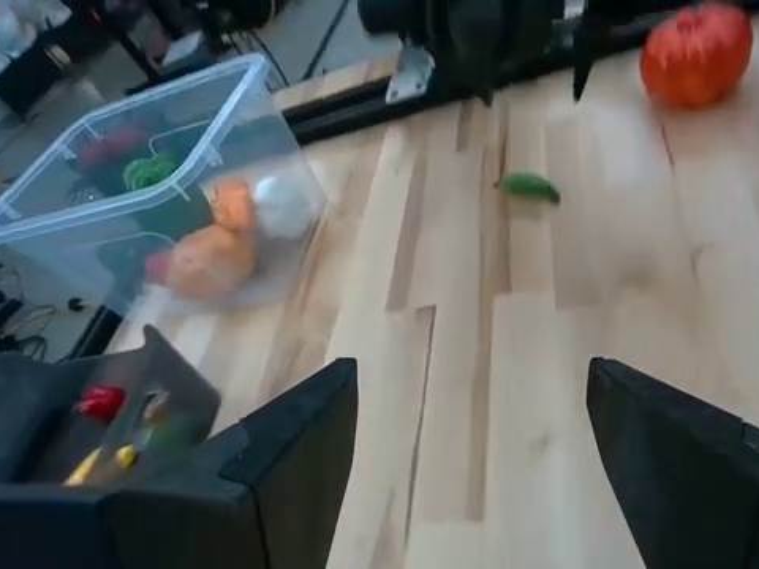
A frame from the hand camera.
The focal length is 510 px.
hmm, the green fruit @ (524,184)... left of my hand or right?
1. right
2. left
1.
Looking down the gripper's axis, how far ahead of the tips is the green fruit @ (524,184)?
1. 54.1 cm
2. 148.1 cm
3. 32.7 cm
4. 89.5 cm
3.
